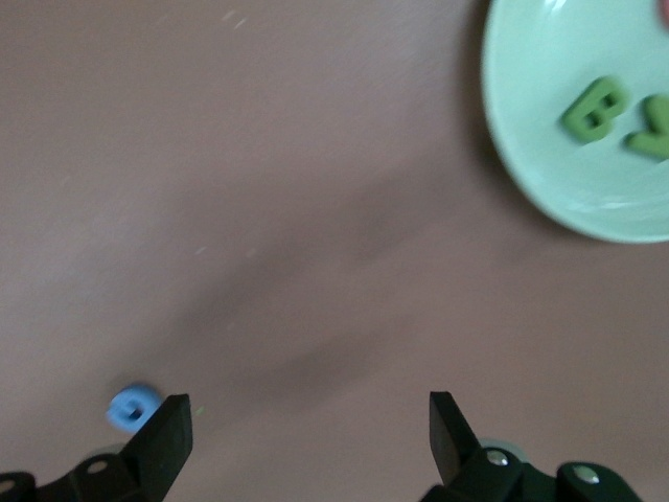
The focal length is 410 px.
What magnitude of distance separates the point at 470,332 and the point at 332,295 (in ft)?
0.314

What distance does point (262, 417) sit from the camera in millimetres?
285

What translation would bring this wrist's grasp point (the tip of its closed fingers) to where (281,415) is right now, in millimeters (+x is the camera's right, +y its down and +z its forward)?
(-28, 55, 121)

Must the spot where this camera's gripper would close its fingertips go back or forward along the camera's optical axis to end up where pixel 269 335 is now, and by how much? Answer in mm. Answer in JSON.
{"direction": "forward", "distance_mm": 102}

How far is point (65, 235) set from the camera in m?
0.244

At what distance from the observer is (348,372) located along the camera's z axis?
10.86 inches

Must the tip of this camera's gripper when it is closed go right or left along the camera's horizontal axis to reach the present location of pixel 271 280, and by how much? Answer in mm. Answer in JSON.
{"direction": "left", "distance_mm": 31}

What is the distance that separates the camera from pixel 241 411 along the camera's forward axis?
0.928 ft

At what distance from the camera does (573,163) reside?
0.232 meters

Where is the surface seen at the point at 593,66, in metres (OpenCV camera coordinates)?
(0.141, -0.103, 0.221)

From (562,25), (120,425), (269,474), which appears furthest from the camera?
(269,474)

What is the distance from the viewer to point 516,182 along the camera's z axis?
240mm

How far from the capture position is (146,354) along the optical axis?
26.8cm

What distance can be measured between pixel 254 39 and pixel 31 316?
0.223m

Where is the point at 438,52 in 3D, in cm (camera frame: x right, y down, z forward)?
(5.6, -10.9, 22.0)

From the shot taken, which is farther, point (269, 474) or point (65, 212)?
point (269, 474)

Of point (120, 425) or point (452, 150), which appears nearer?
point (452, 150)

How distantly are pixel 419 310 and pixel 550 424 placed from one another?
0.449 ft

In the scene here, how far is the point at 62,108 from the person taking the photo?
0.224 m

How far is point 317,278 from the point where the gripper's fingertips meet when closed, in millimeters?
102

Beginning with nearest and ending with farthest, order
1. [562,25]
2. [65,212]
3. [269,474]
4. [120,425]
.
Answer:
[562,25]
[65,212]
[120,425]
[269,474]

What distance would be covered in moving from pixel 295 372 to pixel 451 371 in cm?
10.7

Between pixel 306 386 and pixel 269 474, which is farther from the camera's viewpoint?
pixel 269 474

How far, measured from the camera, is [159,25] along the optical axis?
213 mm

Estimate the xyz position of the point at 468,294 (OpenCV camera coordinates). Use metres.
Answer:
(0.085, 0.027, 0.261)

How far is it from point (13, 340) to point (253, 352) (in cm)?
15.7

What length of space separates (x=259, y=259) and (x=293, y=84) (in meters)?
0.105
